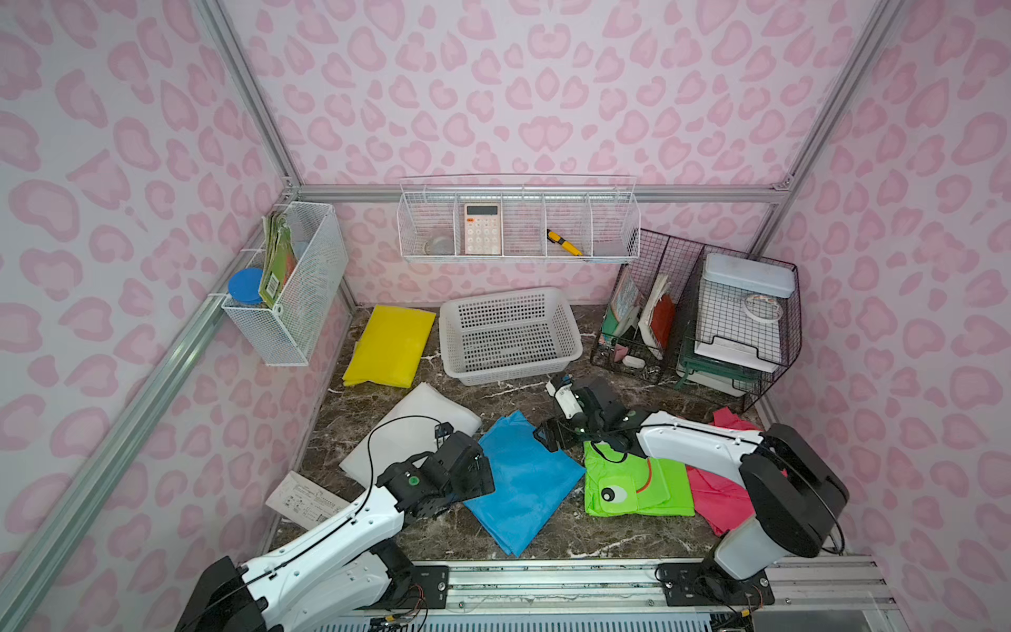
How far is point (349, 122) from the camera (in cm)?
86.4
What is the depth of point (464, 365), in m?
1.084
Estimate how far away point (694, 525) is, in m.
0.821
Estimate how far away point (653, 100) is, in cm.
84.4
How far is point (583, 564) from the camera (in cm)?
78.2
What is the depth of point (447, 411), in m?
0.948
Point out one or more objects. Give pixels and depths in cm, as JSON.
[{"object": "yellow folded raincoat", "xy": [390, 351], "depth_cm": 111.8}, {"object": "pink calculator", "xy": [482, 222], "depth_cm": 95.3}, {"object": "clear tape roll", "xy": [437, 245], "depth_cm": 94.0}, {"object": "white flat box", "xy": [740, 330], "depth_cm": 89.0}, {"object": "white plastic basket", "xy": [494, 336], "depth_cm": 114.7}, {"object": "black wire desk organizer", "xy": [724, 325], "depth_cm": 89.8}]
